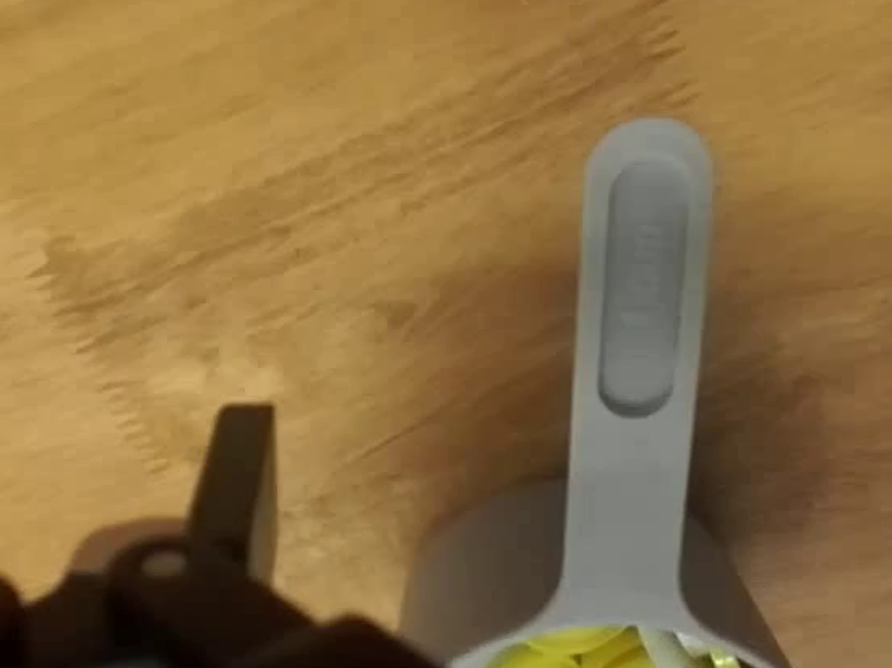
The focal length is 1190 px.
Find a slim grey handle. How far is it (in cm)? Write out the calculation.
Pixel: (646, 175)
Endpoints: (577, 358), (698, 365)
Size in the image = √((698 - 577)² + (365 - 358)²) = 121 px
Physical size ≈ 1.8 cm
Depth = focal length × physical size / size in the image = 1190 × 1.8 / 121 = 17.7 cm
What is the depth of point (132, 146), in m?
0.229
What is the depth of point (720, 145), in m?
0.224
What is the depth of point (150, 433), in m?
0.256
